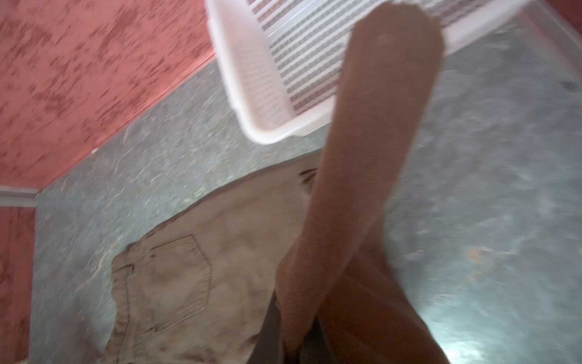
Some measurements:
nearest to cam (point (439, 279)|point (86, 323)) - Point (439, 279).
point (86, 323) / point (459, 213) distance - 71.4 cm.
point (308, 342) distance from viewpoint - 6.2 cm.
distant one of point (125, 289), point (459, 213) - Point (125, 289).
